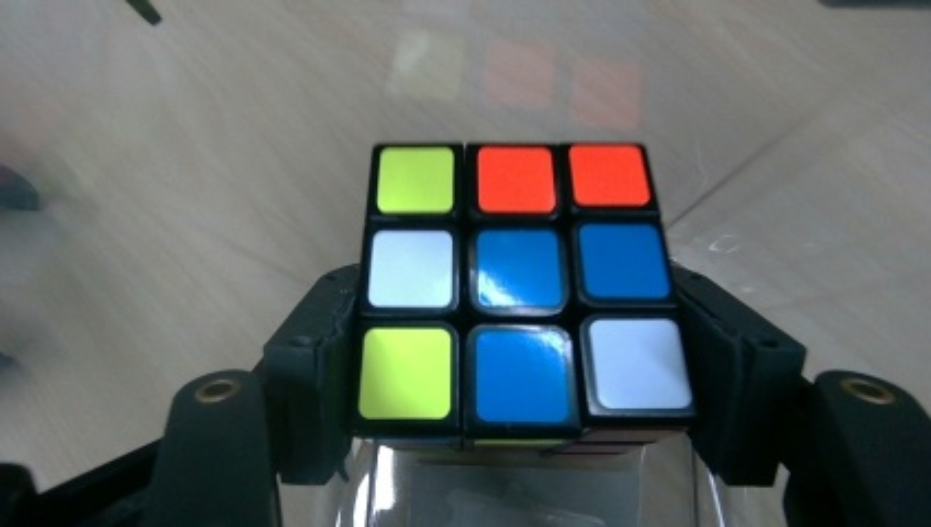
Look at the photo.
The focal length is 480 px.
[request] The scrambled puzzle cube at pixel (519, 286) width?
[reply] approximately 54 mm
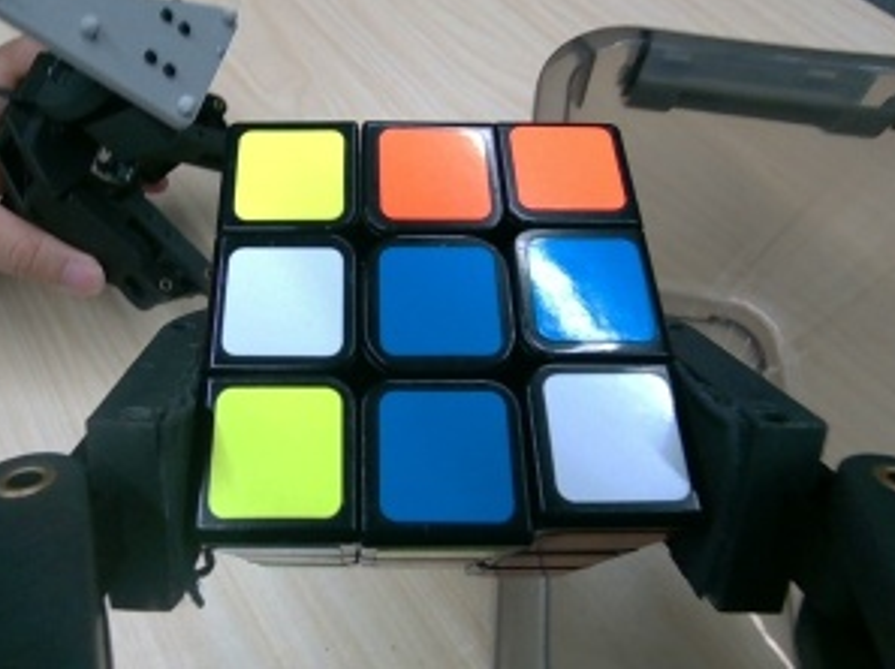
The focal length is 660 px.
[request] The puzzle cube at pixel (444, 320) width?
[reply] approximately 55 mm
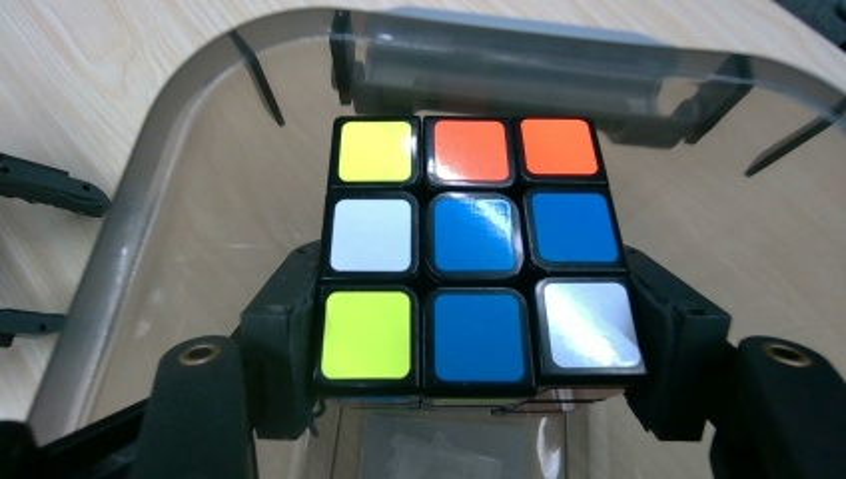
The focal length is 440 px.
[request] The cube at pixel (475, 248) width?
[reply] approximately 16 mm
